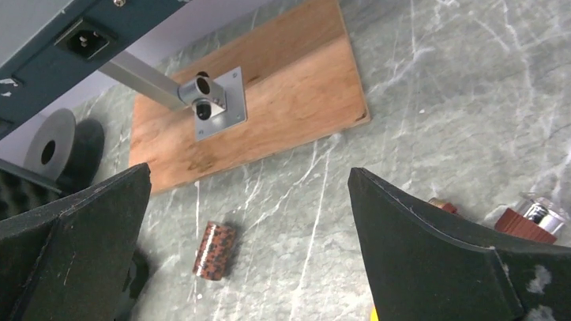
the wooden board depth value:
49.7 cm
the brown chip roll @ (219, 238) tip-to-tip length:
6.8 cm
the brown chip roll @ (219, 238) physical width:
3.9 cm
